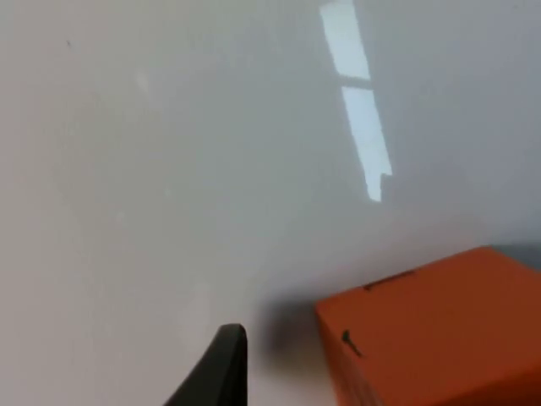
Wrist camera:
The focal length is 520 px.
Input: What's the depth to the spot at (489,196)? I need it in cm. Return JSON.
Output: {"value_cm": 15.3}
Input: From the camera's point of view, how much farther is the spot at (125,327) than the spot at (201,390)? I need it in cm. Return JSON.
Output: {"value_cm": 5.5}
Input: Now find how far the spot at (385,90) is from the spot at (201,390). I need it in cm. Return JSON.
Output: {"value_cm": 9.3}
